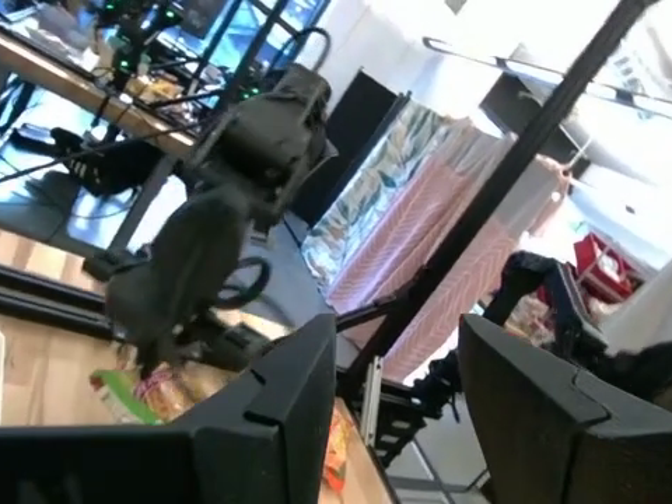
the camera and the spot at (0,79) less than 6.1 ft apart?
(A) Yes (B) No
(A) Yes

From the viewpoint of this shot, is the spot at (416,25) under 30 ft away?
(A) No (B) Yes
(B) Yes

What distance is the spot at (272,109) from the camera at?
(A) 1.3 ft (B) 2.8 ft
(A) 1.3 ft

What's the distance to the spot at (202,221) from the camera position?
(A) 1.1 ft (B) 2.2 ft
(A) 1.1 ft

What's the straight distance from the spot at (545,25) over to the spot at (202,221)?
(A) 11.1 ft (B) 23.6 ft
(A) 11.1 ft

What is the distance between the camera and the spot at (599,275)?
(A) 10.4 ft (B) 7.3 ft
(B) 7.3 ft

